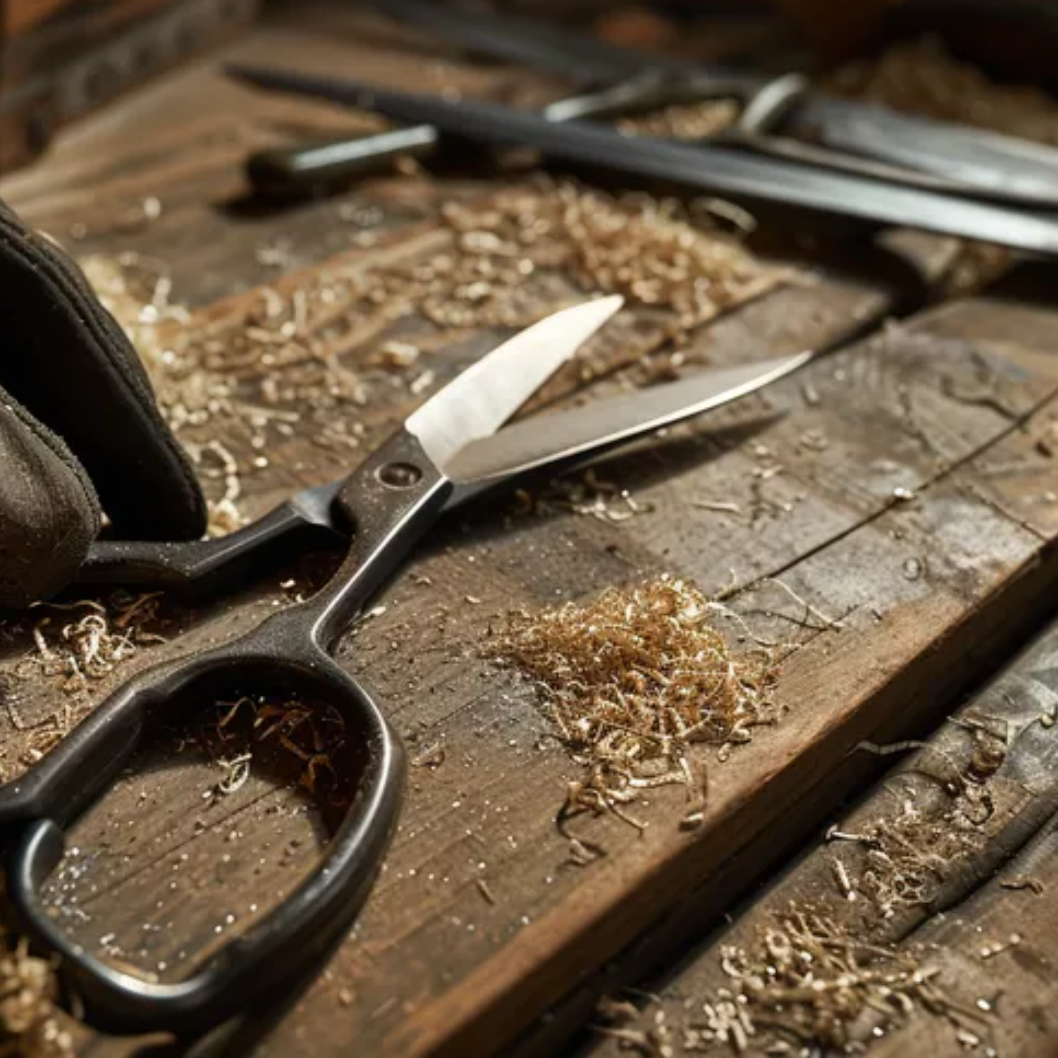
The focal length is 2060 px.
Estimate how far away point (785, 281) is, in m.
0.50
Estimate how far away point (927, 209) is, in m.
0.50
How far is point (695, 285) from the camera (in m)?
0.49
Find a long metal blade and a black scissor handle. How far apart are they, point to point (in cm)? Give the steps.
Long metal blade: pixel (605, 423), depth ≈ 40.7 cm
Black scissor handle: pixel (82, 787), depth ≈ 33.1 cm
Difference across the image ≈ 11.2 cm
Depth difference = 40.7 − 33.1 = 7.6 cm
Total distance = √(difference across the image² + depth difference²) = √(11.2² + 7.6²) = 13.5 cm
